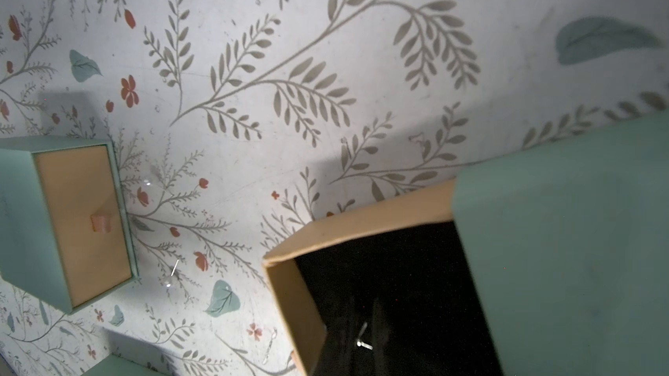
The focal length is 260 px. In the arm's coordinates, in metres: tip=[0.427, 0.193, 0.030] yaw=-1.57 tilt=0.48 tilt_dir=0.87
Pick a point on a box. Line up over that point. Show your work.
Box: at (61, 198)
Where the gripper would land: (367, 314)
Offset right in the picture ≈ -0.180 m
Offset up in the picture ≈ 0.022 m
Picture right, in the arm's axes = (cos(yaw), sin(yaw)) = (cos(-1.57), sin(-1.57)) = (0.001, -1.000)
Picture up, in the arm's axes = (-sin(yaw), cos(yaw)) = (1.000, 0.001)
Move = offset right * picture right + offset up * picture up = -0.180 * (0.001, -1.000) + 0.022 * (1.000, 0.001) = (0.022, 0.180) m
New position = tip + move = (0.427, 0.193) + (0.022, 0.180) = (0.449, 0.373) m
Length of the move = sqrt(0.022^2 + 0.180^2) = 0.181 m
Already lined up (within 0.02 m)? 0.181 >= 0.02, so no
